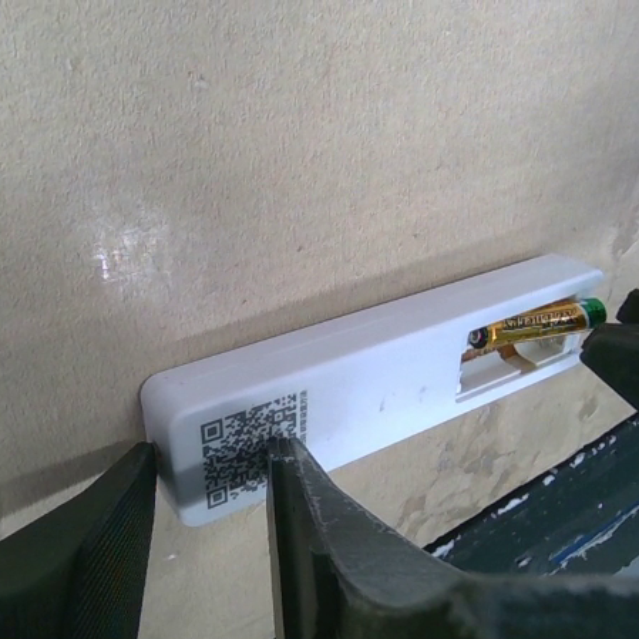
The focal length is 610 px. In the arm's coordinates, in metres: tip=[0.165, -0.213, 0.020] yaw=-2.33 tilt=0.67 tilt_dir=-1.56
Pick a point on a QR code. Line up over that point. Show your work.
QR code: at (236, 434)
Going straight down, the gripper lands at: (219, 447)
Gap right in the image: about 0.001 m
Gap up in the image: about 0.006 m
Image right, in the arm's axes = (cos(yaw), sin(yaw)) = (cos(-2.33), sin(-2.33)) = (-0.688, -0.725)
Image up, in the arm's axes = (-sin(yaw), cos(yaw)) = (0.725, -0.688)
Move = gap right * image right + gap up * image up = 0.001 * (-0.688, -0.725) + 0.006 * (0.725, -0.688) = (0.004, -0.005) m
Goal = tip + move = (0.165, -0.213) + (0.004, -0.005) = (0.169, -0.218) m
Distance to move = sqrt(0.004^2 + (-0.005)^2) = 0.006 m
Lined up to begin with (within 0.02 m)? 0.006 < 0.02, so yes
